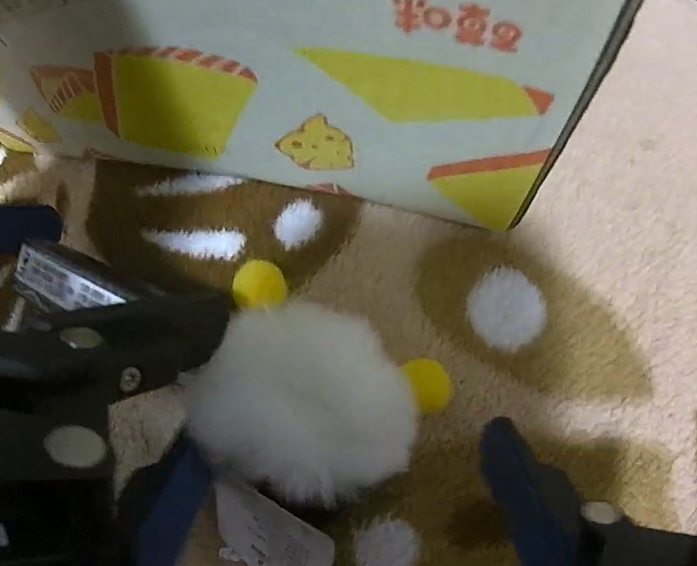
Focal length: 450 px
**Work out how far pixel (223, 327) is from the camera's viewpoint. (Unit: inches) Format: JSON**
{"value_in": 4.3}

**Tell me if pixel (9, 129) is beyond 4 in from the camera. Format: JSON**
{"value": true}

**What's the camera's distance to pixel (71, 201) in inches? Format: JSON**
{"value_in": 6.7}

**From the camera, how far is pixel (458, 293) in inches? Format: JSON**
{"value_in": 5.6}

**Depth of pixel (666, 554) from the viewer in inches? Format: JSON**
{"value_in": 2.3}

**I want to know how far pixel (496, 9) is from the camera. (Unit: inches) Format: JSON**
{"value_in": 2.6}

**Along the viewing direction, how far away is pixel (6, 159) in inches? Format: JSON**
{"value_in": 7.2}

